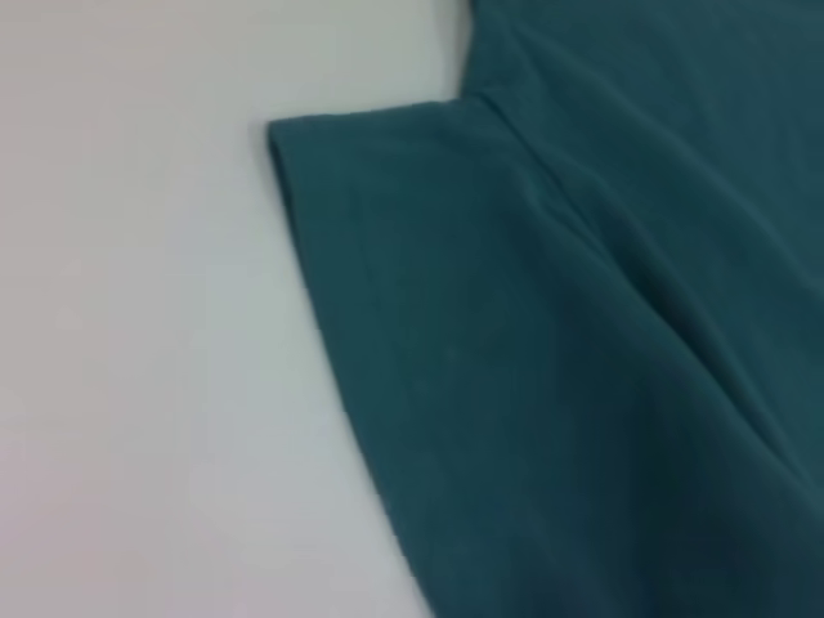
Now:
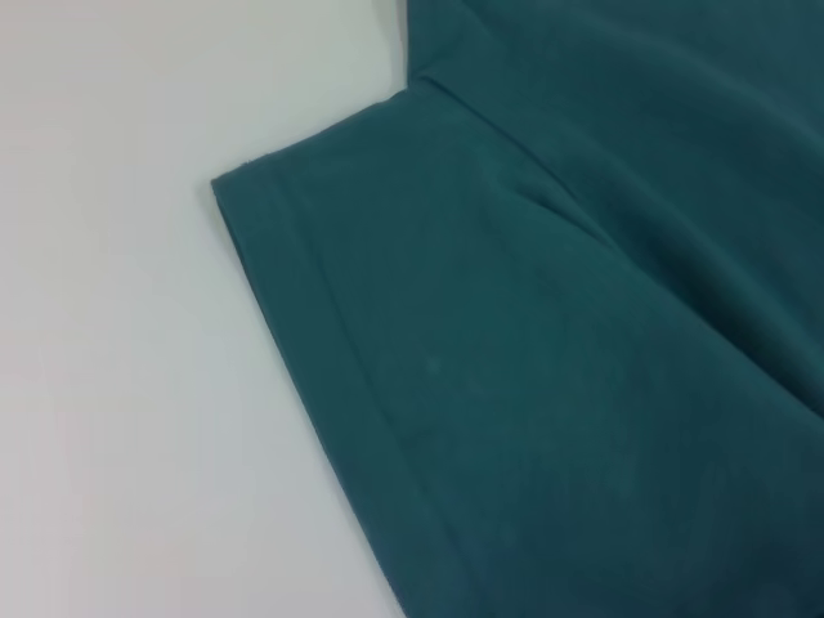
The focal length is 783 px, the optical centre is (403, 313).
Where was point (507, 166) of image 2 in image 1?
[541, 190]
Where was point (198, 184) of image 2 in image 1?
[250, 122]
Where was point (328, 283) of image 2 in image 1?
[372, 248]
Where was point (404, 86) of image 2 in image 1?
[457, 95]
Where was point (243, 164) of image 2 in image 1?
[302, 119]
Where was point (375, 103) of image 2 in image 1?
[428, 103]
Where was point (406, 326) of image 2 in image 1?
[439, 305]
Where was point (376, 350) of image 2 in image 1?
[410, 321]
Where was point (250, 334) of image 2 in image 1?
[291, 275]
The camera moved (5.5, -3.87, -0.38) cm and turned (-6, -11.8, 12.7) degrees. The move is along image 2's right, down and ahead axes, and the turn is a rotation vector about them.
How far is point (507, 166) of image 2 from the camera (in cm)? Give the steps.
Match in image 1: (541, 190)
Lens distortion: small
Without the rotation = (541, 190) rotated by (6, 11.8, -12.7) degrees = (677, 46)
Parallax in x = 677 - 507 = 170 px
Pixels from centre = 677 - 403 = 274 px
Depth = (focal length * move right - pixels from centre * move ahead) / parallax = (783 * 5.5 - 274 * (-0.38)) / 170 = (4306.5 - (-104.12)) / 170 = 4410.62 / 170 = 25.9 cm
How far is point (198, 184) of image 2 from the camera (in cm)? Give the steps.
Match in image 1: (250, 122)
Lens distortion: small
Without the rotation = (250, 122) rotated by (6, 11.8, -12.7) degrees = (363, 60)
Parallax in x = 363 - 198 = 165 px
Pixels from centre = 363 - 403 = -40 px
Depth = (focal length * move right - pixels from centre * move ahead) / parallax = (783 * 5.5 - (-40) * (-0.38)) / 165 = (4306.5 - 15.2) / 165 = 4291.3 / 165 = 26.0 cm
